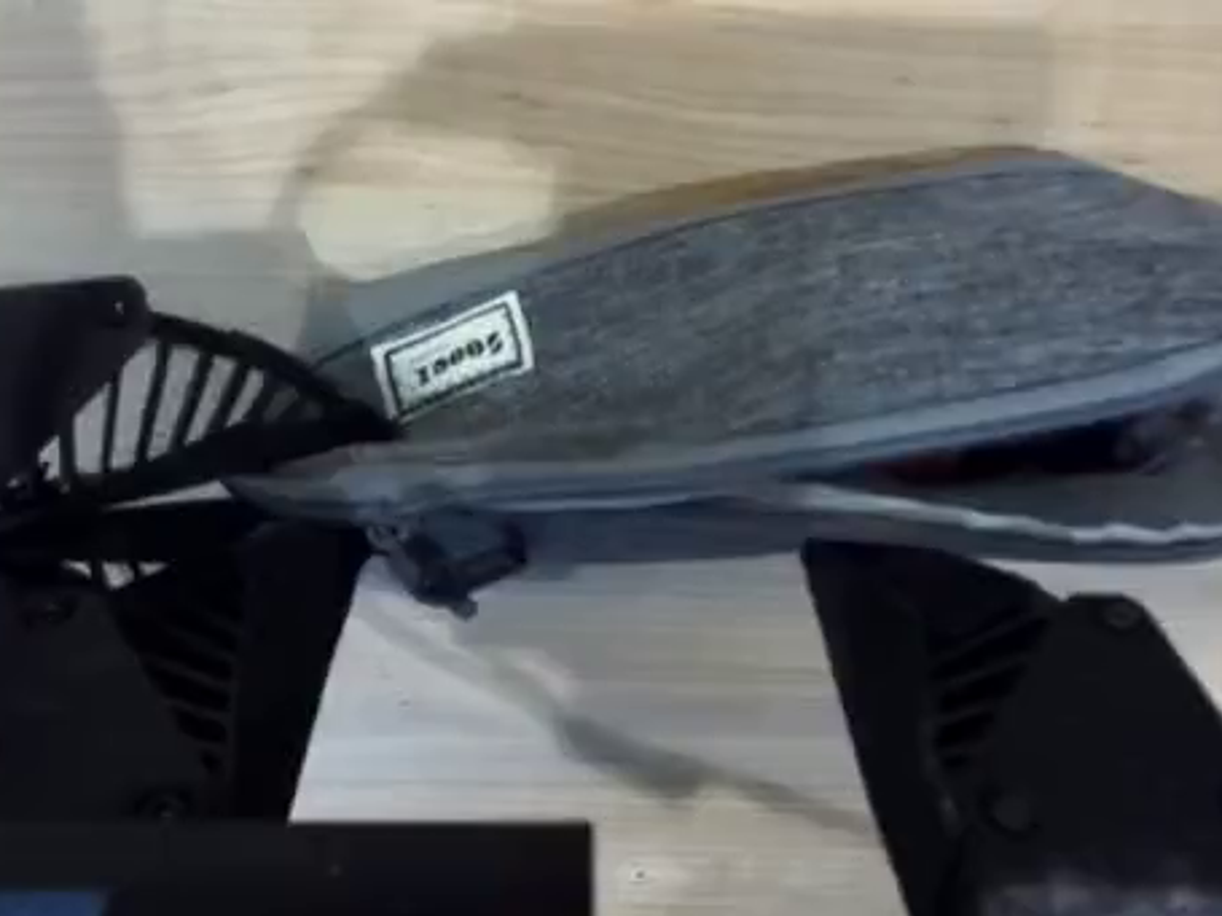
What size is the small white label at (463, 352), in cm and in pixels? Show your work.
True span ≈ 3.7 cm
Edges: (380, 385), (528, 328)
Span in the image = sqrt((528 - 380)^2 + (385 - 328)^2) = 159 px
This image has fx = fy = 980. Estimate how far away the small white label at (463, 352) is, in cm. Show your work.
Depth = focal length * true span / span in the image = 980 * 3.7 / 159 = 22.8 cm
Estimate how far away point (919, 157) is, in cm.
25.3
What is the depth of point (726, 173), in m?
0.254
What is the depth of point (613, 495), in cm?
17.5
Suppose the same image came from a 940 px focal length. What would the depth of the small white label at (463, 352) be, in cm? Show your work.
Depth = focal length * true span / span in the image = 940 * 3.7 / 159 = 21.9 cm
